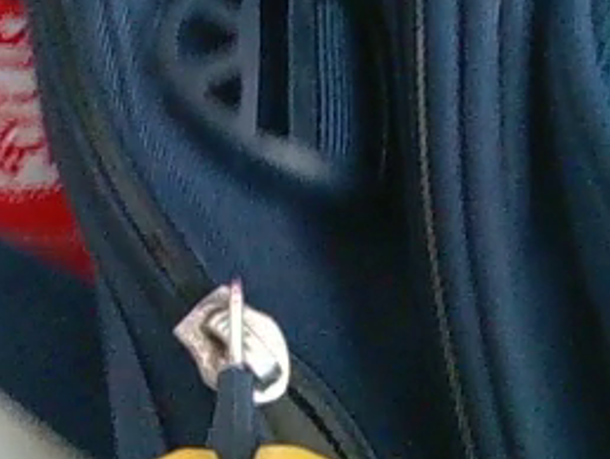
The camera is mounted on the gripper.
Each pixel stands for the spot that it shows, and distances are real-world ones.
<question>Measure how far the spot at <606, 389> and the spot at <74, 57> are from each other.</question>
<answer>0.08 meters</answer>
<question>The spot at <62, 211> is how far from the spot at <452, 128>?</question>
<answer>0.08 meters</answer>
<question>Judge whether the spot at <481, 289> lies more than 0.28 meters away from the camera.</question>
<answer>no</answer>
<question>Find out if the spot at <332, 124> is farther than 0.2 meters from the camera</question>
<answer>no</answer>
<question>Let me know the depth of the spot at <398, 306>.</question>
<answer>0.13 meters</answer>
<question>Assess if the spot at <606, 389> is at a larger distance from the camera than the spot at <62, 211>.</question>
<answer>no</answer>
